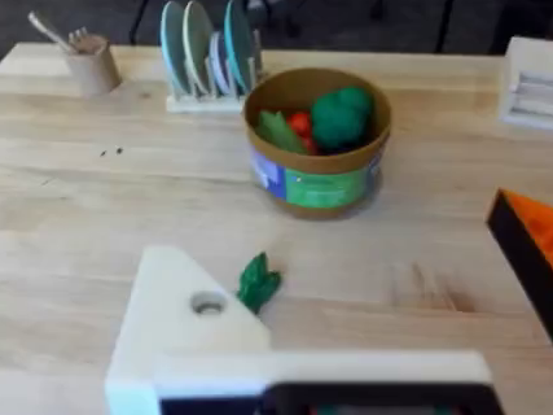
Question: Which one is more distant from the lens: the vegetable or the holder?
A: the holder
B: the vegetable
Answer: A

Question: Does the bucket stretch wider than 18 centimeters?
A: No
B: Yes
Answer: A

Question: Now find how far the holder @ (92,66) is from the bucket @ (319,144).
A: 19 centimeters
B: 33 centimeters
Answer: B

